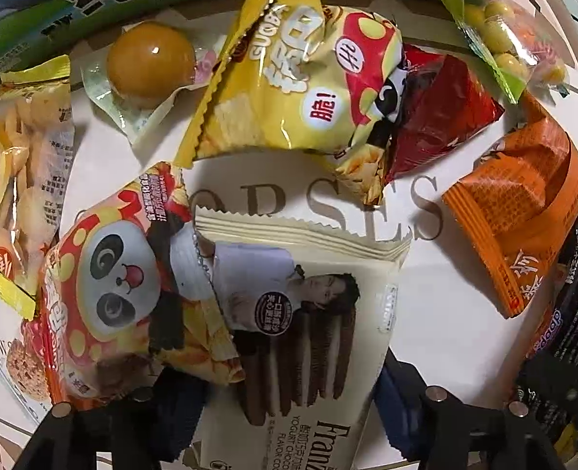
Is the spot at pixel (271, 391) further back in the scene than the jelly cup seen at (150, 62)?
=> no
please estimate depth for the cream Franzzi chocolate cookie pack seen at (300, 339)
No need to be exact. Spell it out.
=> nine centimetres
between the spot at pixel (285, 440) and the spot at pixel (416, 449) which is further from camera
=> the spot at pixel (285, 440)
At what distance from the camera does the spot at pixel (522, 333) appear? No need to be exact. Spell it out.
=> fifteen centimetres
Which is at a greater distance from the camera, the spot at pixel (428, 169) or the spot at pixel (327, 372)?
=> the spot at pixel (428, 169)
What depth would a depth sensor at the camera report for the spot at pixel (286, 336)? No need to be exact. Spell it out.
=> nine centimetres
